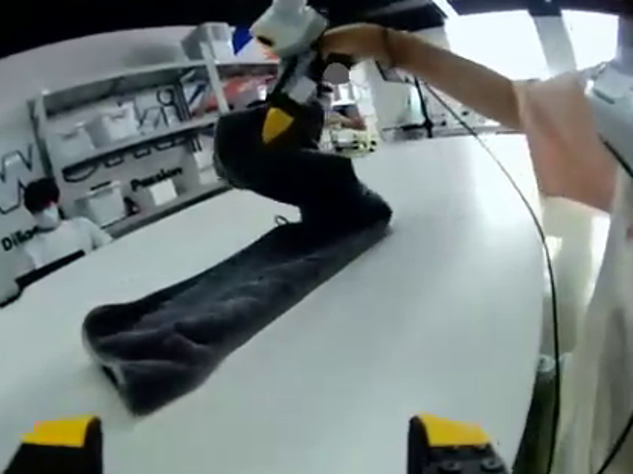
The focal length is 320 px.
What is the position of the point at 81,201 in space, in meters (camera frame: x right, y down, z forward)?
(-1.676, -0.311, 1.871)

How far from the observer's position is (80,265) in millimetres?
767

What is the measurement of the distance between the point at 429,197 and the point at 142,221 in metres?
2.151

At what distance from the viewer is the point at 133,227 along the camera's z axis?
206.9 centimetres

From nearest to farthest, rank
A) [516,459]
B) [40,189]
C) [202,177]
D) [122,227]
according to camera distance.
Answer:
[516,459]
[40,189]
[122,227]
[202,177]

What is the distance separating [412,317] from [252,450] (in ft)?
0.544

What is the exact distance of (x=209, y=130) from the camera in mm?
3002

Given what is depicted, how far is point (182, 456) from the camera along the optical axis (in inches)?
6.17

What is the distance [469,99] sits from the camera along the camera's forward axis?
401 mm

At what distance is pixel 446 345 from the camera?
213 mm

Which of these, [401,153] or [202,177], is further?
[202,177]

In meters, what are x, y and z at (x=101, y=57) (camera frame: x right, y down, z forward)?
(-1.888, -1.782, 2.154)

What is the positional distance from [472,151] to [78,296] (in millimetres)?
1274

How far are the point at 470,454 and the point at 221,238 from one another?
0.593 m

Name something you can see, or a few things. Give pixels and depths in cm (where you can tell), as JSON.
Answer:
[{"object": "dark gray towel", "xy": [224, 297], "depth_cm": 31.1}, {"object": "white table", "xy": [400, 337], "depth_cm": 23.6}, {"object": "black cable", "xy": [539, 229]}]

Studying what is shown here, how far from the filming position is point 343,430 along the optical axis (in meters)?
0.163

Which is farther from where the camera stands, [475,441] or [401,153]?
[401,153]

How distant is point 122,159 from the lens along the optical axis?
2.374 meters
